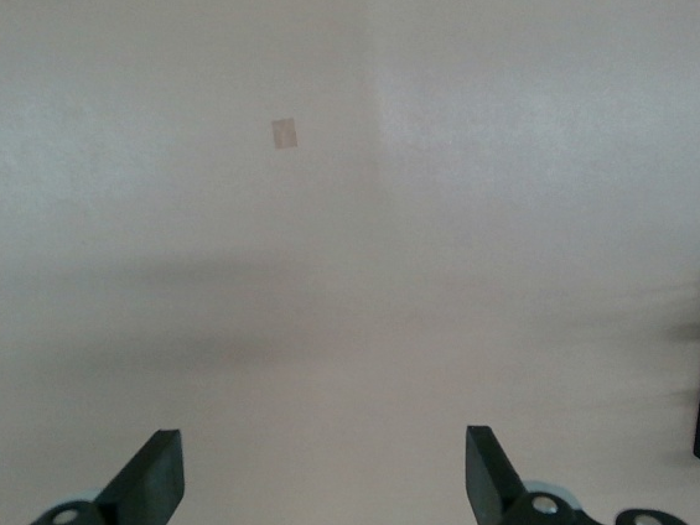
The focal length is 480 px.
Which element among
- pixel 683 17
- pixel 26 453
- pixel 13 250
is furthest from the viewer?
pixel 26 453

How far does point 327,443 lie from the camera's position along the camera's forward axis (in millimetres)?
565

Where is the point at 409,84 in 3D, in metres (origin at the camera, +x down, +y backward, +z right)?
(-0.187, -0.500, 0.063)

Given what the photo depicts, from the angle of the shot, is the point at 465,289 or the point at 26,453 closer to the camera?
the point at 465,289

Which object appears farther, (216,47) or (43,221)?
(43,221)

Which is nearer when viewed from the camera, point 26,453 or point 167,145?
point 167,145

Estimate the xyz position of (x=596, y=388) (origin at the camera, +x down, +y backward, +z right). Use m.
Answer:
(0.145, -0.547, 0.284)

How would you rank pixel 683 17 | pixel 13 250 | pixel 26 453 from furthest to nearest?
1. pixel 26 453
2. pixel 13 250
3. pixel 683 17

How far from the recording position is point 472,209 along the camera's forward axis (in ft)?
1.70

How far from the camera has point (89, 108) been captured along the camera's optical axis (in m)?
0.51

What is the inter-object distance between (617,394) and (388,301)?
0.943 ft

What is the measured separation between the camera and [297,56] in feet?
1.63

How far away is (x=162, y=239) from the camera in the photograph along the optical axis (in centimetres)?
53.2

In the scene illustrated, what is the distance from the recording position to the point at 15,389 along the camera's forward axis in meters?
0.56

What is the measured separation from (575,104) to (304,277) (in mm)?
345

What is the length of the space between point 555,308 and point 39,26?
0.63 meters

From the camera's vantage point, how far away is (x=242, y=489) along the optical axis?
0.58m

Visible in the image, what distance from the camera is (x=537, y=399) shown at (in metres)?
0.55

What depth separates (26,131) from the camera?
51.7cm

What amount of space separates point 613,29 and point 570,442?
460 mm

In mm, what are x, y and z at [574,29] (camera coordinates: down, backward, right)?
(-243, -487, 233)

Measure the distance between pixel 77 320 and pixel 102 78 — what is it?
26.9 centimetres

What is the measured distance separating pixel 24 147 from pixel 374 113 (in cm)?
38.2
